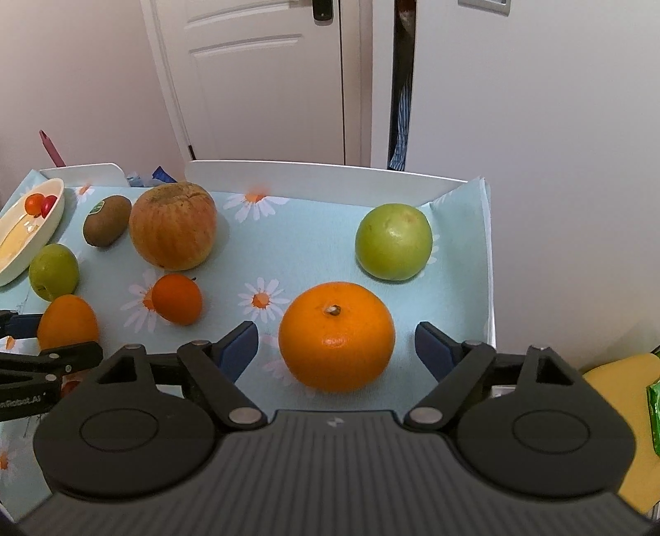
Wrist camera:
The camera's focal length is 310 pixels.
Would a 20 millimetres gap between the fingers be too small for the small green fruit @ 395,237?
Yes.
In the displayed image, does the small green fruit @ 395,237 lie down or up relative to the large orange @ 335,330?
Up.
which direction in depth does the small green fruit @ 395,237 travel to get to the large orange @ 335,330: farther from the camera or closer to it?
Closer.
